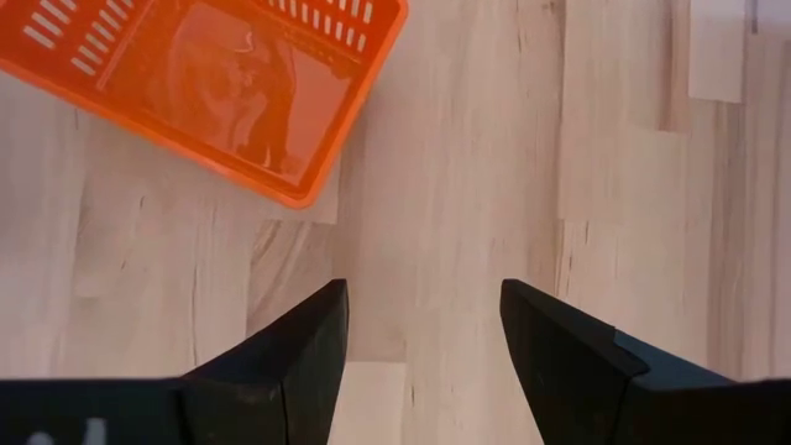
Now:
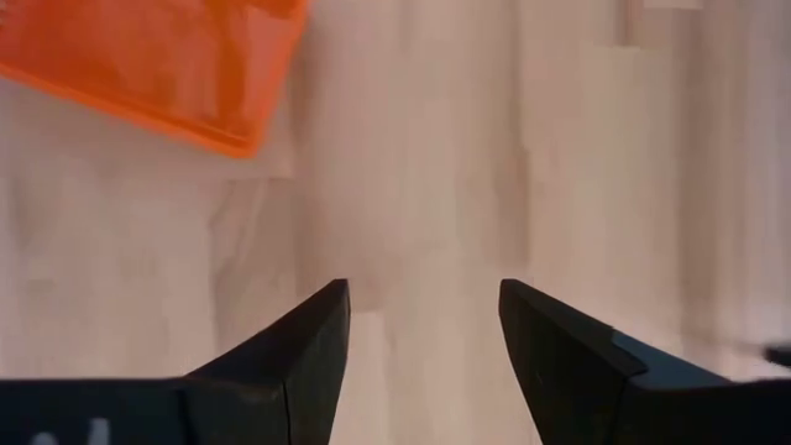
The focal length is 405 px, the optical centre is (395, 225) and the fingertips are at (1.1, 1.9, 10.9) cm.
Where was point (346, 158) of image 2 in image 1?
[388, 211]
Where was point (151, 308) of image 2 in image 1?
[187, 332]
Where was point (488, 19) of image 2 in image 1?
[536, 96]
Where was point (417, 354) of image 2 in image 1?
[436, 406]
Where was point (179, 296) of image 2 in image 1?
[215, 323]
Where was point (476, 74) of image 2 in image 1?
[520, 145]
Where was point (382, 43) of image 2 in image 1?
[434, 111]
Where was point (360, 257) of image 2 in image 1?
[389, 299]
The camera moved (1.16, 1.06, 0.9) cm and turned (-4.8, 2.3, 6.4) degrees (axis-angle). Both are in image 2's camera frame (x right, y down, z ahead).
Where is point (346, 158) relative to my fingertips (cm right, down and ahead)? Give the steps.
Same point in image 1: (388, 211)
Lens distortion: small
Without the rotation = (388, 211) rotated by (4.8, -2.3, -6.4) degrees = (368, 179)
Disparity in x = 368 - 346 = 22 px
Pixels from centre = 368 - 395 = -27 px
Depth = (focal length × move right - pixels from centre × move ahead) / disparity = (405 × 1.16 - (-27) × 0.9) / 22 = (469.8 - (-24.3)) / 22 = 494.1 / 22 = 22.5 cm
Right of the camera = (x - centre x) × depth / focal length = (346 - 395) × 22.5 / 405 = -2.7 cm
Down from the camera = (y - centre y) × depth / focal length = (158 - 225) × 22.5 / 405 = -3.7 cm
From the fingertips = (right, down, depth) - fingertips = (-2.7, -3.7, 22.5) - (1.1, 1.9, 10.9) = (-3.8, -5.6, 11.6) cm
Between the fingers? no
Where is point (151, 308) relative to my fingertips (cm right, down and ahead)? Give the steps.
Same point in image 1: (187, 332)
Lens distortion: small
Without the rotation = (187, 332) rotated by (4.8, -2.3, -6.4) degrees = (182, 322)
Disparity in x = 182 - 151 = 31 px
Pixels from centre = 182 - 395 = -213 px
Depth = (focal length × move right - pixels from centre × move ahead) / disparity = (405 × 1.16 - (-213) × 0.9) / 31 = (469.8 - (-191.7)) / 31 = 661.5 / 31 = 21.3 cm
Right of the camera ≈ -13.0 cm
Down from the camera ≈ 4.4 cm
From the fingertips = (right, down, depth) - fingertips = (-13.0, 4.4, 21.3) - (1.1, 1.9, 10.9) = (-14.1, 2.5, 10.4) cm
Between the fingers? no
